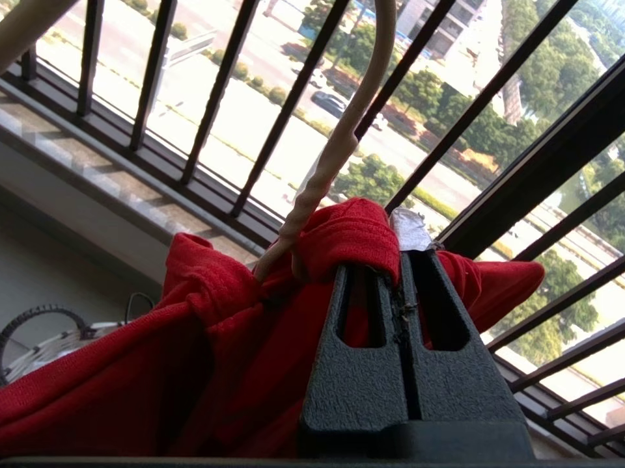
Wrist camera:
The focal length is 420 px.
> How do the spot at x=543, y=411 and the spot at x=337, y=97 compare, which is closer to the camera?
Between the spot at x=337, y=97 and the spot at x=543, y=411, the nearer to the camera turns out to be the spot at x=337, y=97.
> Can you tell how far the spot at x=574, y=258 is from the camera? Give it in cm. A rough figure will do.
The spot at x=574, y=258 appears at a camera distance of 77 cm.
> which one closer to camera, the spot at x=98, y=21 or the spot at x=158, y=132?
Of the two, the spot at x=98, y=21 and the spot at x=158, y=132, the one nearest the camera is the spot at x=98, y=21.
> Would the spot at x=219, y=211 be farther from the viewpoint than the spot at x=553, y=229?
yep
